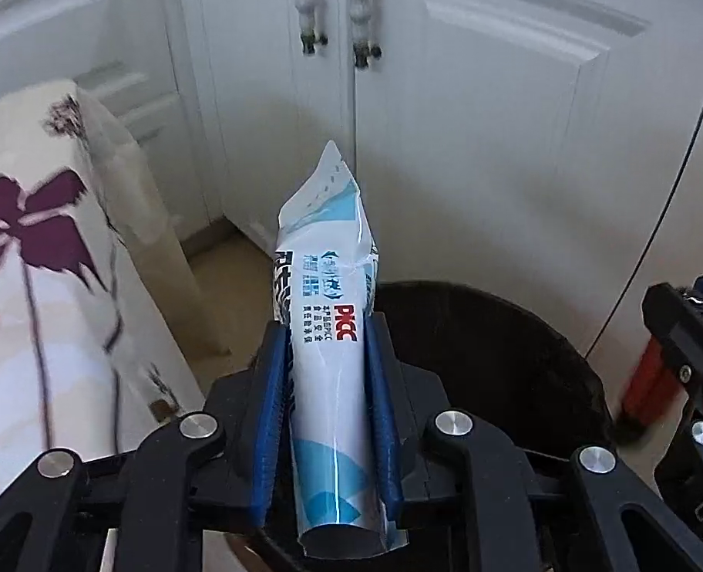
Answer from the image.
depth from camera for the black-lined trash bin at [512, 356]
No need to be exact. 394 millimetres
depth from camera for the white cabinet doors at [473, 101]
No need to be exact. 383 millimetres
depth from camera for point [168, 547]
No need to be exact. 54 millimetres
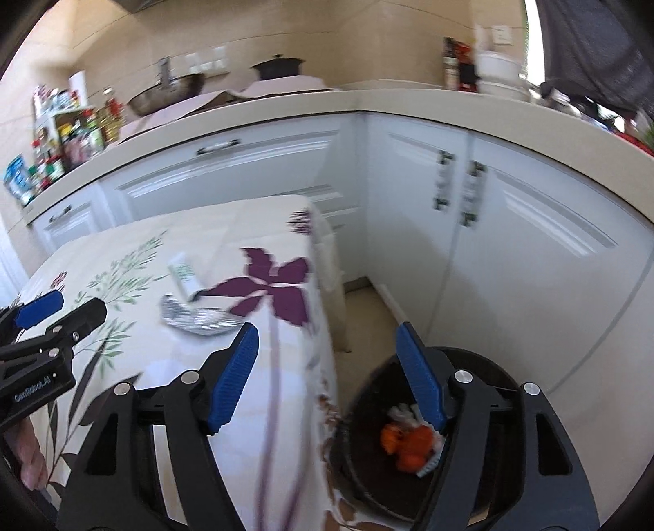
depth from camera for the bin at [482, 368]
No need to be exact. 316 millimetres
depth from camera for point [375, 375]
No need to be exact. 324 millimetres
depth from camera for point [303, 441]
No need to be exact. 124 millimetres
